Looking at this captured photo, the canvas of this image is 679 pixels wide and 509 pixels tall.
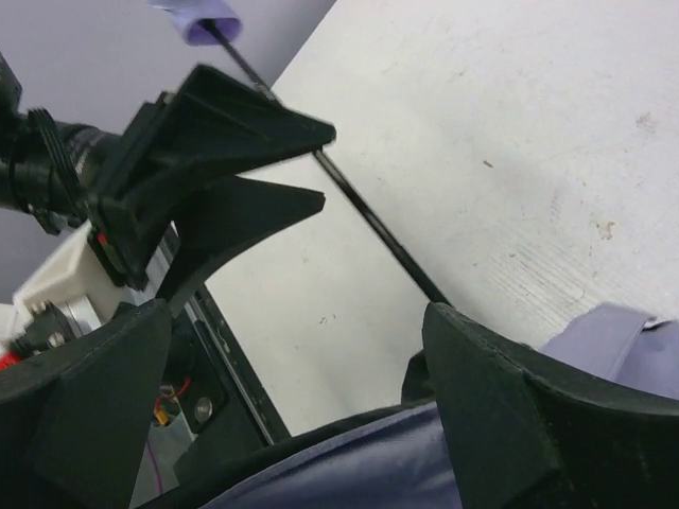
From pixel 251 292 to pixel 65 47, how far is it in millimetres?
401

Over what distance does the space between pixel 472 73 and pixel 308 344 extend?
1.148ft

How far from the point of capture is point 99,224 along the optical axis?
0.192 meters

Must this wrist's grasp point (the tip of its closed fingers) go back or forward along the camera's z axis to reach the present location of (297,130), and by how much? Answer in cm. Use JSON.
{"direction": "forward", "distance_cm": 8.9}

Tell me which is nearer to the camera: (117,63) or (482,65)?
(482,65)

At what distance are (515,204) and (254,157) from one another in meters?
0.298

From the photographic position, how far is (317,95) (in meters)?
0.650

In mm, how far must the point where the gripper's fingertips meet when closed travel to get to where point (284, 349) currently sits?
402

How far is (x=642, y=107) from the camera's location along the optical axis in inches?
15.96

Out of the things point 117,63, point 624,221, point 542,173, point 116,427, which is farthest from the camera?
point 117,63

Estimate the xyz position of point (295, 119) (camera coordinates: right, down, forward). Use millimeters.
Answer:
(-24, -71, 242)

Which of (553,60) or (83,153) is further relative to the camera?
(553,60)

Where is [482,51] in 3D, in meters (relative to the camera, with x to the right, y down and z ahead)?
(0.156, -0.224, 0.517)

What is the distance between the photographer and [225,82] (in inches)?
9.29

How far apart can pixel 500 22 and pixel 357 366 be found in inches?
15.88

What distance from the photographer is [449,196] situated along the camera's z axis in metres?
0.480

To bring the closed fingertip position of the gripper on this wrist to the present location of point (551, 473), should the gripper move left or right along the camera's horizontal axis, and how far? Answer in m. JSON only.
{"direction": "right", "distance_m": 0.048}

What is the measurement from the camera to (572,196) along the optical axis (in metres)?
0.414

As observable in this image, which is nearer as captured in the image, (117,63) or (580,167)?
(580,167)

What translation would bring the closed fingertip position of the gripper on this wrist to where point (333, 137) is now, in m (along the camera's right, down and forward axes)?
(0.011, -0.079, 0.093)

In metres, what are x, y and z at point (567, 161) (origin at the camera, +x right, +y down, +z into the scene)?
(0.203, -0.083, 0.425)

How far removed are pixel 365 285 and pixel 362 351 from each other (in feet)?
0.232

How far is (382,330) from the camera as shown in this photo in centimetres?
47.3

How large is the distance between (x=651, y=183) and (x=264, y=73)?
1.886 ft

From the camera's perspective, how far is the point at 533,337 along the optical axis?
39.4 cm

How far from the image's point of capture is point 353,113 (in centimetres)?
59.8

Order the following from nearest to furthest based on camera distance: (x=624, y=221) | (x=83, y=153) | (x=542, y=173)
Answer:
(x=83, y=153) < (x=624, y=221) < (x=542, y=173)
